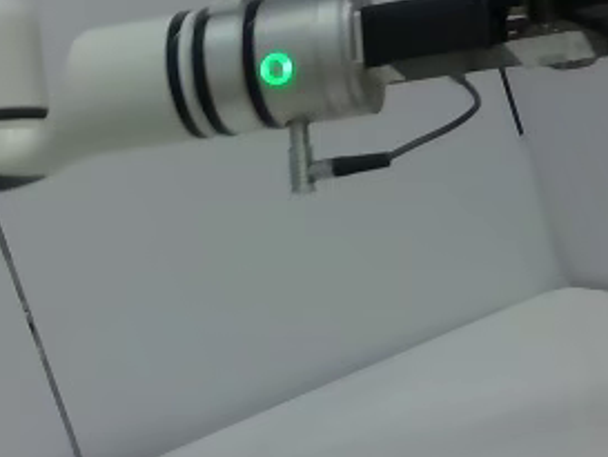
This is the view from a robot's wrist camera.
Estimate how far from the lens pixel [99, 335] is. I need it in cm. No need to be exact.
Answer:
~96 centimeters
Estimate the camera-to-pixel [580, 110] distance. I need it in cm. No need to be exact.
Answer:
~98 centimeters
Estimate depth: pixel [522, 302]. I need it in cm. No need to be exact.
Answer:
~107 centimeters
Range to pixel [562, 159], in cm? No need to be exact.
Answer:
~102 centimeters
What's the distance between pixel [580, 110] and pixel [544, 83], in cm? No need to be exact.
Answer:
~4 centimeters
